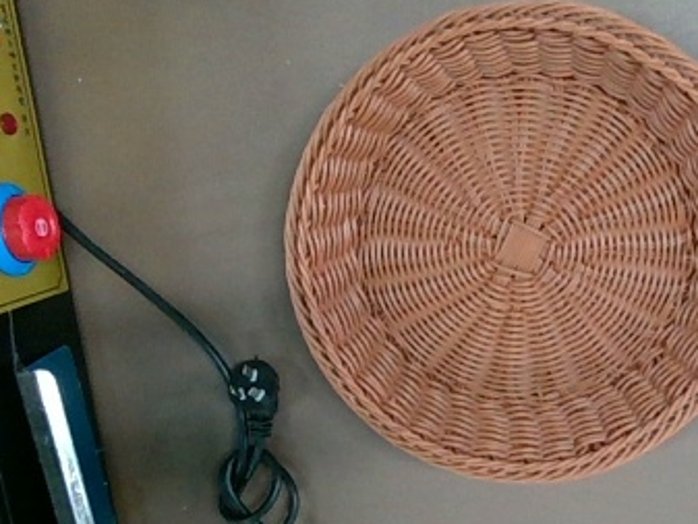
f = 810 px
Compare the true physical dimensions of the reddish-brown wicker basket at (x=529, y=214) and the red button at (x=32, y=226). Which is smaller? red button
right or left: where does the reddish-brown wicker basket at (x=529, y=214) have to go to get to the red button? left
